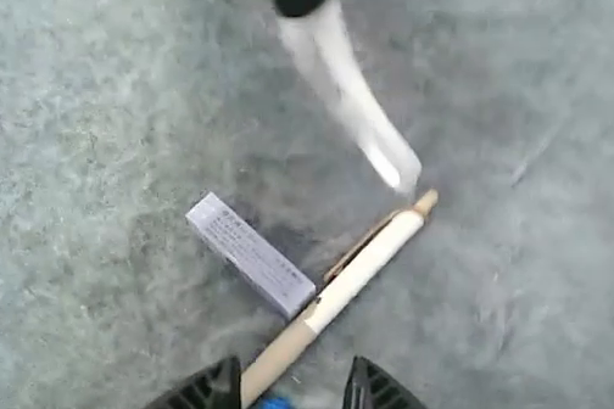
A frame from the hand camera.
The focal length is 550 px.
(1) Would the eraser box go between two walls 3.8 centimeters apart? Return a boolean.
Solution: true
(2) Need depth of the eraser box from the camera. Tell me briefly.
Solution: Depth: 22 centimeters.
(3) The beige pen at (338, 297) from the eraser box at (247, 255), distance? Tell me briefly.
Solution: About 4 centimeters apart.
